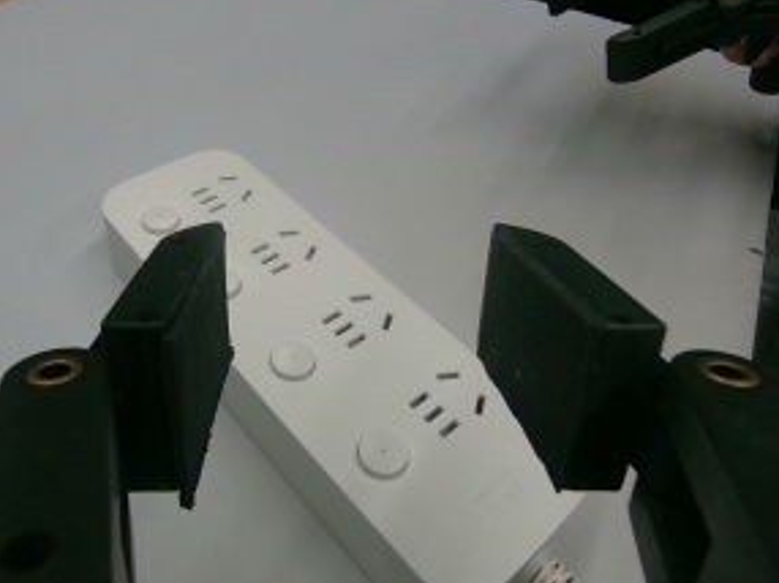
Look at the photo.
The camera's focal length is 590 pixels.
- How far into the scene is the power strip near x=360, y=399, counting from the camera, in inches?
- The estimated depth of the power strip near x=360, y=399 from the camera is 7.2 inches.
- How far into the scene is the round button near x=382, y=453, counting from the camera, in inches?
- The estimated depth of the round button near x=382, y=453 from the camera is 6.7 inches.
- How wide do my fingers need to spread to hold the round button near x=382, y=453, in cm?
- The width of the round button near x=382, y=453 is 1.5 centimeters.
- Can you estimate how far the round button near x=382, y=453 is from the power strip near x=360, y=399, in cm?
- Taking depth into account, the power strip near x=360, y=399 and the round button near x=382, y=453 are 2.0 centimeters apart.
